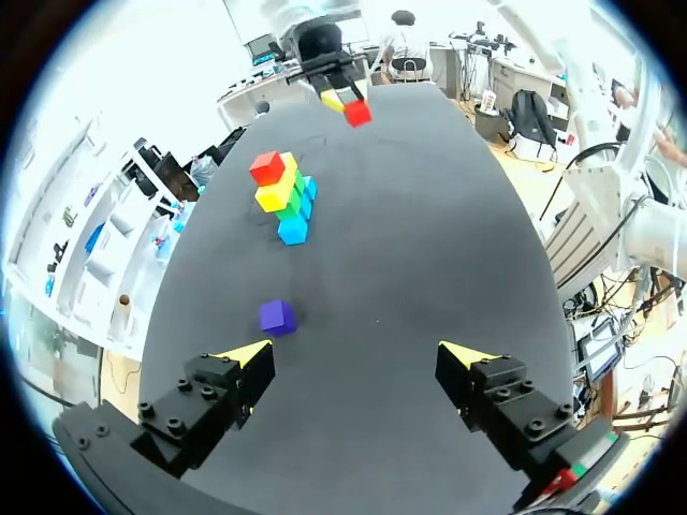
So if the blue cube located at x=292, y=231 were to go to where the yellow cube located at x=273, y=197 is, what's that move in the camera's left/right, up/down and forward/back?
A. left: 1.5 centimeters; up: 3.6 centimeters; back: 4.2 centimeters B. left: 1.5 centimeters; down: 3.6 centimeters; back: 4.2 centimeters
A.
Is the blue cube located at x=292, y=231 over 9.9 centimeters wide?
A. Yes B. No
B.
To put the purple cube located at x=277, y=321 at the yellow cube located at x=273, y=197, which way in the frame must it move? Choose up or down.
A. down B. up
B.
